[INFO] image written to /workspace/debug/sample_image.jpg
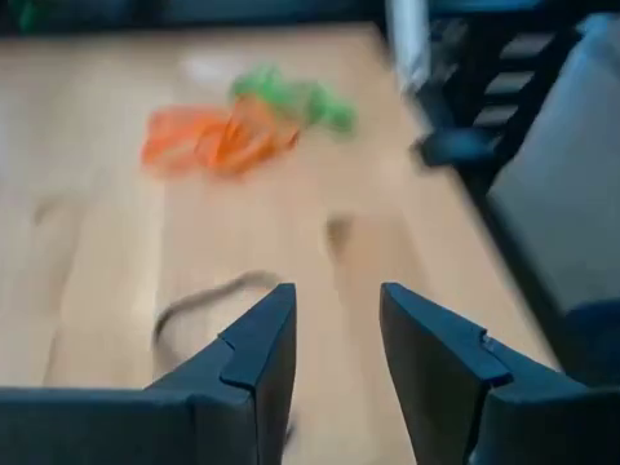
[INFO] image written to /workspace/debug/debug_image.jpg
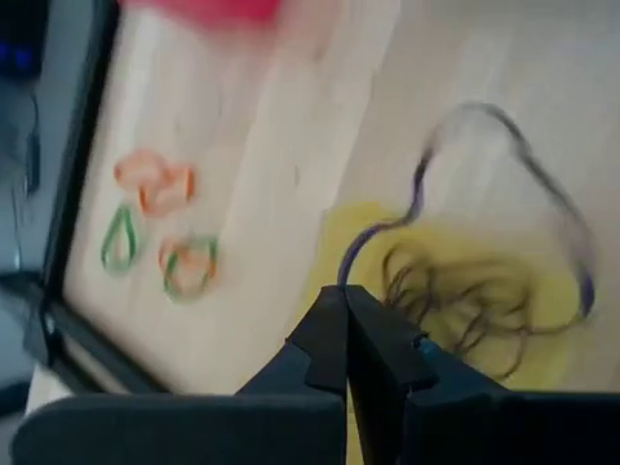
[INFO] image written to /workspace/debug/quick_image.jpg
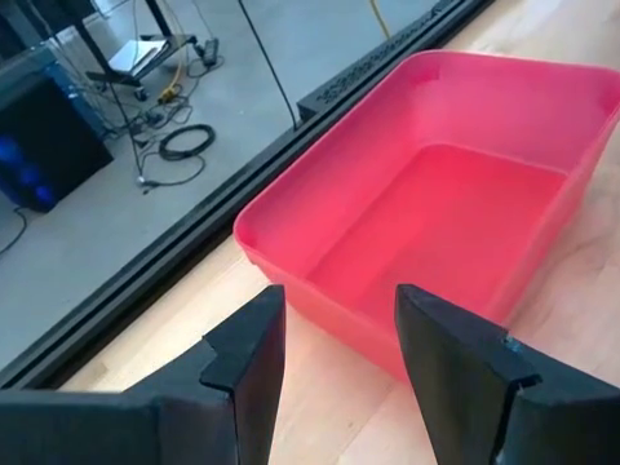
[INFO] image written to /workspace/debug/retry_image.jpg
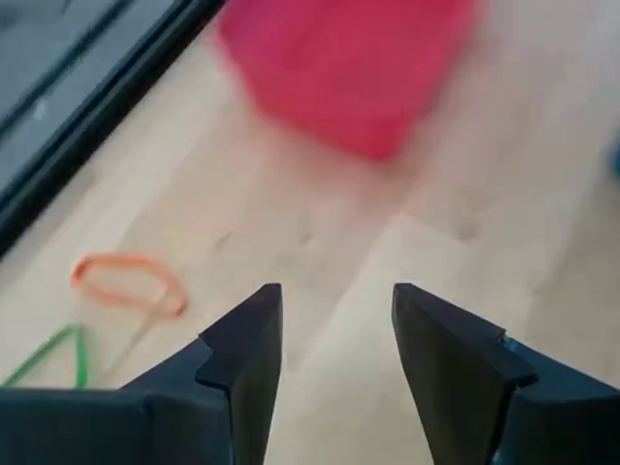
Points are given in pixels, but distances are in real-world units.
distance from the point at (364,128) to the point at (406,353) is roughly 161 mm
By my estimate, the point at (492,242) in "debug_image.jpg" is 248 mm from the camera.
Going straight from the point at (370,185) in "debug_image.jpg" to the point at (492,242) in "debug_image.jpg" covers 86 mm.
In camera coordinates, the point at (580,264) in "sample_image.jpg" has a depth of 929 mm.
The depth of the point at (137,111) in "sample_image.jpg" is 323 mm.
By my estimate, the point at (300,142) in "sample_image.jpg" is 304 mm from the camera.
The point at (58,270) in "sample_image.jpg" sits 222 mm from the camera.
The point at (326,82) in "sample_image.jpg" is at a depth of 364 mm.
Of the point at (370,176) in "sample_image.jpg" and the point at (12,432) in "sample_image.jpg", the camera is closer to the point at (12,432) in "sample_image.jpg".
